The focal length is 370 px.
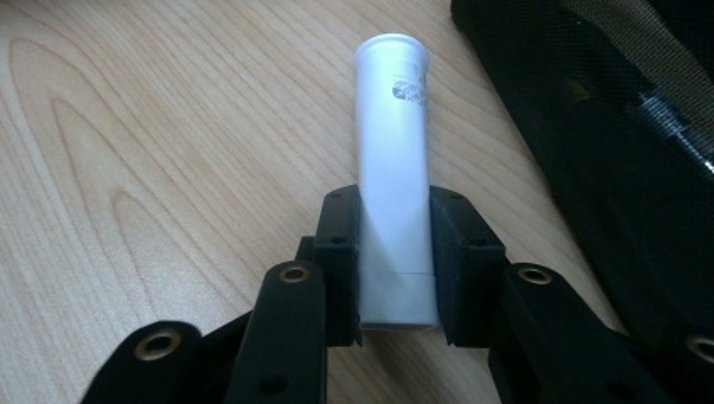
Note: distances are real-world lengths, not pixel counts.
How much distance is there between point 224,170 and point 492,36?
11.5 centimetres

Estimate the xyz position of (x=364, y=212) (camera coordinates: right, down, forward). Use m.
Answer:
(0.002, 0.003, 0.093)

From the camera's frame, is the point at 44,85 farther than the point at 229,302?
Yes

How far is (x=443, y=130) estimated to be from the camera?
5.27 inches

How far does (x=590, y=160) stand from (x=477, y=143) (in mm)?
37

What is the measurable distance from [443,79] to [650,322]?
0.340ft

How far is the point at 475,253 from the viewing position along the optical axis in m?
0.073

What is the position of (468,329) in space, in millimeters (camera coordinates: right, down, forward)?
(24, 27, 78)

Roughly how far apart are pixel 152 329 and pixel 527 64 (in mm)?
147

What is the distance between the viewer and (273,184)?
4.78 inches

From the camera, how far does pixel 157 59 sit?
0.470 ft

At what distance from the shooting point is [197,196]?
0.388ft

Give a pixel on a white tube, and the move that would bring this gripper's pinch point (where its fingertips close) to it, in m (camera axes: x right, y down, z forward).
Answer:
(391, 169), offset (0.000, -0.015, -0.018)

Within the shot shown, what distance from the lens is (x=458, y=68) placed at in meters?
0.148

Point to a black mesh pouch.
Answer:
[607,127]

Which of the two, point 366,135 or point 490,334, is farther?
point 366,135

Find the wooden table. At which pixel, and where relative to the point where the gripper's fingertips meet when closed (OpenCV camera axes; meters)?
(127, 127), offset (-0.090, -0.033, 0.016)

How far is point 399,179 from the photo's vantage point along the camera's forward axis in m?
0.094

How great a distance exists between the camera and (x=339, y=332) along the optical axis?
7.8 cm

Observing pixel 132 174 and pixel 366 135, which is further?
pixel 132 174
